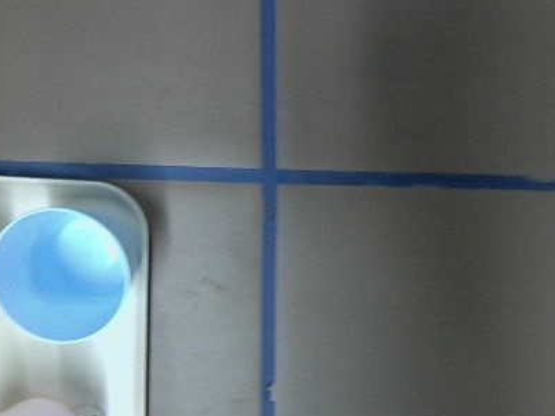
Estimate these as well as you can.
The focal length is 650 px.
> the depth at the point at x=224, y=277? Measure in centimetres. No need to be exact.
Around 45 cm.
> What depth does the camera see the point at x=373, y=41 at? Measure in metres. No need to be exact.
Around 0.44 m.
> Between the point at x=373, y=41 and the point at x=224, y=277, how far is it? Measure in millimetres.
Around 188 mm.
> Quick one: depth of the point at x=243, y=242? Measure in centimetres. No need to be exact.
Around 45 cm.
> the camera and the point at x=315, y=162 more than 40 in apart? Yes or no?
No.
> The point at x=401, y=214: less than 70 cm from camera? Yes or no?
Yes.
